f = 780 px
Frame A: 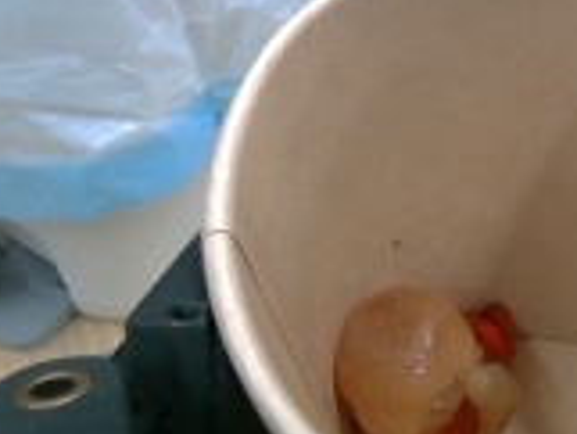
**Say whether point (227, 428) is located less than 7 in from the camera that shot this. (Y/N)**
Y

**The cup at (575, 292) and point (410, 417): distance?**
2.5 in

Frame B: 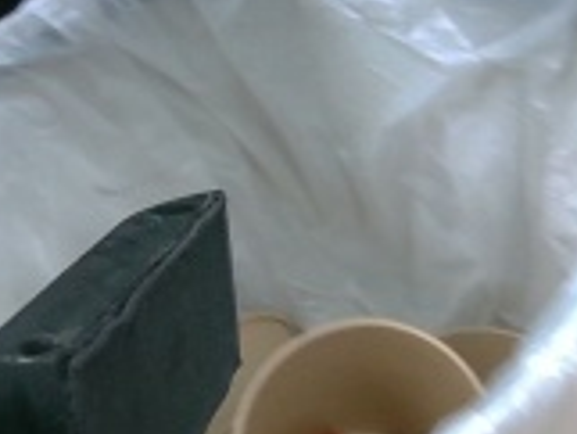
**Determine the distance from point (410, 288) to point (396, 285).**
0.3 in

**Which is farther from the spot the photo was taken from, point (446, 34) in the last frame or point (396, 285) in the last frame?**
point (396, 285) in the last frame

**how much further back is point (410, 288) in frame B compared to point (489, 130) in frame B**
3.5 in

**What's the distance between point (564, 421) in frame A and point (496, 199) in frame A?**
1.9 in

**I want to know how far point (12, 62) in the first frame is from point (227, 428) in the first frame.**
9.5 in

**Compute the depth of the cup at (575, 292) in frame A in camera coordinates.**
6.0 in

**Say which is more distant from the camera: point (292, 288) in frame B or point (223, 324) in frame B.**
point (292, 288) in frame B

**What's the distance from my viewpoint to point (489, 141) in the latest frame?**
10.9 in

